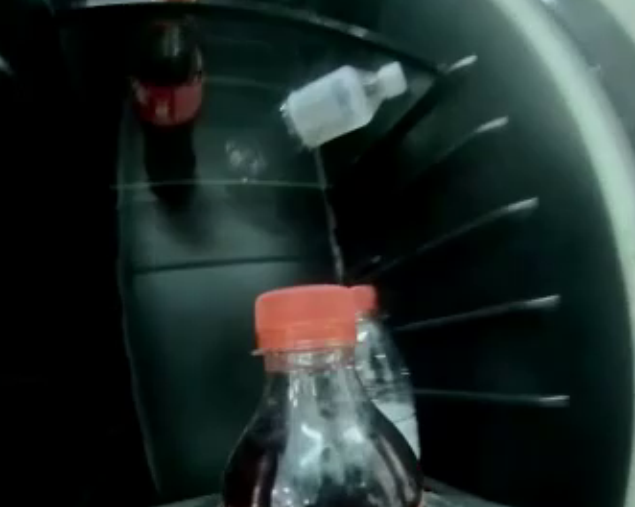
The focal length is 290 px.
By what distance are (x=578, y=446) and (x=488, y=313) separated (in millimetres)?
122

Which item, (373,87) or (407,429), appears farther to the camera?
(373,87)

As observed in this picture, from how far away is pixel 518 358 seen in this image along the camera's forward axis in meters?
0.180

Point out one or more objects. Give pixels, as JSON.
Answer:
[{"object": "soda bottle", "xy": [327, 502]}]

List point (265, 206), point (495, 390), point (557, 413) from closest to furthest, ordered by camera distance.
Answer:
point (557, 413), point (495, 390), point (265, 206)

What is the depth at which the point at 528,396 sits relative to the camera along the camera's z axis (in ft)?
0.548

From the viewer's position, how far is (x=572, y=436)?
0.429ft

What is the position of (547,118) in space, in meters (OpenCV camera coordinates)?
(0.156, -0.106, 0.175)

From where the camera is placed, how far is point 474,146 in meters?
0.230

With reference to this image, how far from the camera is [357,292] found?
0.215 metres

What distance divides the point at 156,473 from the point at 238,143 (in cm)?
42.9

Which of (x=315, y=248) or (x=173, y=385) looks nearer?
(x=173, y=385)

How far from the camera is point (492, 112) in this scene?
0.704 feet

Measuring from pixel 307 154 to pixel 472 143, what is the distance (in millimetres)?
262

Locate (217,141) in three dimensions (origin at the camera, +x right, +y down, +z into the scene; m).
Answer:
(-0.133, -0.158, 0.400)

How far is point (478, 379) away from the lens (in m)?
0.208

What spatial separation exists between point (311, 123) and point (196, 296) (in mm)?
226

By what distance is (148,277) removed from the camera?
1.008 ft
